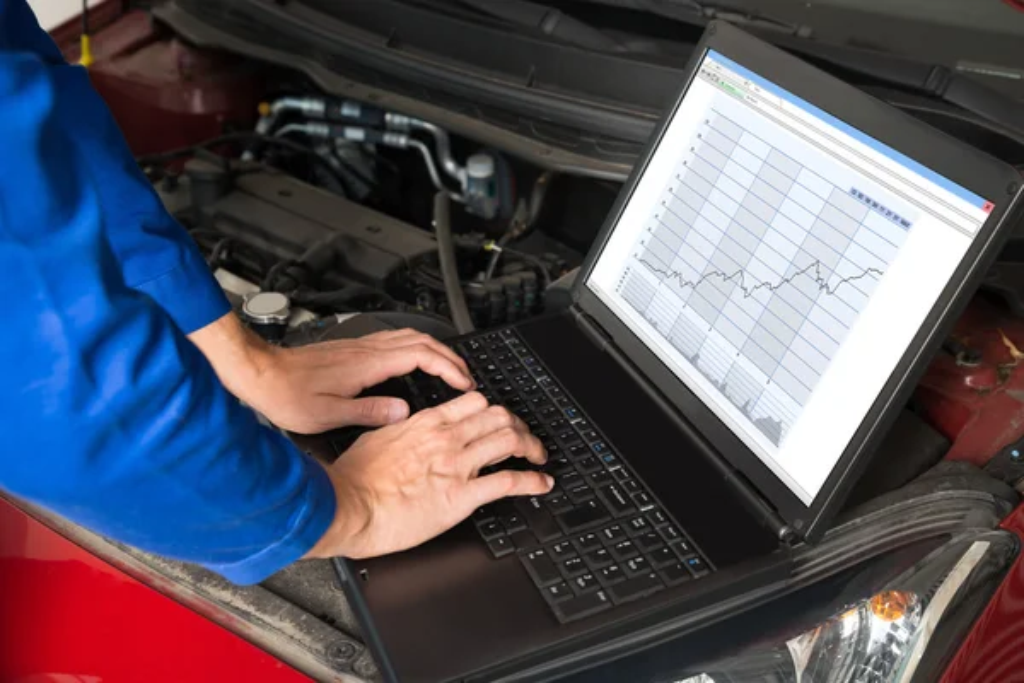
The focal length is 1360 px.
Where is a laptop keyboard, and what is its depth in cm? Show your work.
Pixel: (584, 501)
Endpoints: (458, 344), (649, 593)
Apparent size = √((649 − 458)² + (593 − 344)²) = 314 px
Real size ≈ 23.3 cm
Distance = focal length × real size / apparent size = 1360 × 23.3 / 314 = 100.9 cm
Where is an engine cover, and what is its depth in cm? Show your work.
Pixel: (296, 221)
Endpoints: (166, 183), (436, 251)
Apparent size = √((436 − 166)² + (251 − 183)²) = 278 px
Real size ≈ 30.1 cm
Distance = focal length × real size / apparent size = 1360 × 30.1 / 278 = 147.3 cm
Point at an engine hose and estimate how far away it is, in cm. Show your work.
Pixel: (449, 263)
Endpoints: (437, 193), (463, 333)
Apparent size = √((463 − 437)² + (333 − 193)²) = 142 px
Real size ≈ 14.2 cm
Distance = focal length × real size / apparent size = 1360 × 14.2 / 142 = 136.0 cm
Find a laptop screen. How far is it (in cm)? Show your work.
Pixel: (780, 263)
Endpoints: (726, 58), (835, 465)
Apparent size = √((835 − 726)² + (465 − 58)²) = 421 px
Real size ≈ 31.7 cm
Distance = focal length × real size / apparent size = 1360 × 31.7 / 421 = 102.4 cm
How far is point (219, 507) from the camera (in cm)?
88.8
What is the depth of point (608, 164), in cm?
132.5
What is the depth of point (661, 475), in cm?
104.5
